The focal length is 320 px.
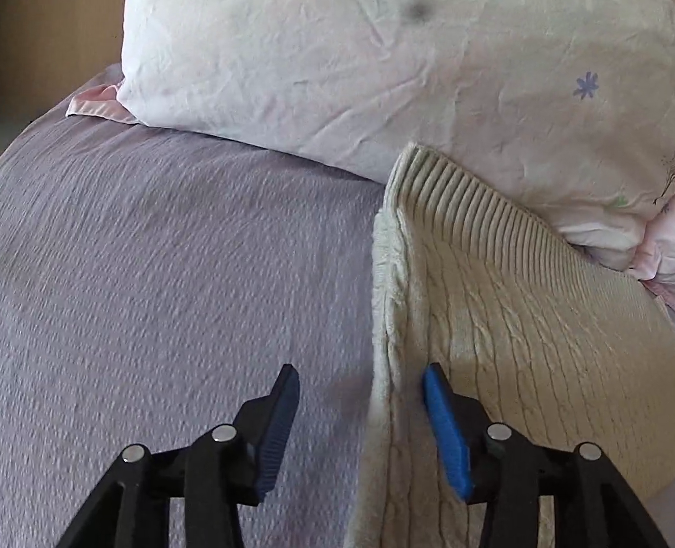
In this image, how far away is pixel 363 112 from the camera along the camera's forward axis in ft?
0.51

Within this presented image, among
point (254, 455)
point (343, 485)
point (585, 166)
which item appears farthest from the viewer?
point (585, 166)

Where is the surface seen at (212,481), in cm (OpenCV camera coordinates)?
(-3.0, 4.7, 5.8)

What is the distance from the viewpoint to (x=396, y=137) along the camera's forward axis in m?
0.17

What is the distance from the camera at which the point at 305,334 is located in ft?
0.47

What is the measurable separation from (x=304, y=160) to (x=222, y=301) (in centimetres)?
10.8

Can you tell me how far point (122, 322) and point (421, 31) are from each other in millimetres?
195

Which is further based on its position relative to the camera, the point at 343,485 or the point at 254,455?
the point at 343,485

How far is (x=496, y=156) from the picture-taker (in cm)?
16.5

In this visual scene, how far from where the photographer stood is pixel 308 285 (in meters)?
0.16

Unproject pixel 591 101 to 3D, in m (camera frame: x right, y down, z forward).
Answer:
(0.148, -0.108, 0.125)

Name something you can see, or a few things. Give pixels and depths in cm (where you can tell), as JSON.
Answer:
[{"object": "bed", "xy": [129, 277], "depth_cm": 13.6}, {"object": "cream cable-knit sweater", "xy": [530, 329]}, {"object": "pillows", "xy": [415, 69], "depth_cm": 13.1}]

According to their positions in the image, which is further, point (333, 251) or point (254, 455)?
point (333, 251)

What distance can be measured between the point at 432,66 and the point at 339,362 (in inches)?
5.90

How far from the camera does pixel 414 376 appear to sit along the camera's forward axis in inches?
4.73

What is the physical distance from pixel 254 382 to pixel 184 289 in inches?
2.22

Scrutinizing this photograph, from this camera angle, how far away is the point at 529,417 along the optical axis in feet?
0.42

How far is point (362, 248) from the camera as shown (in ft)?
0.60
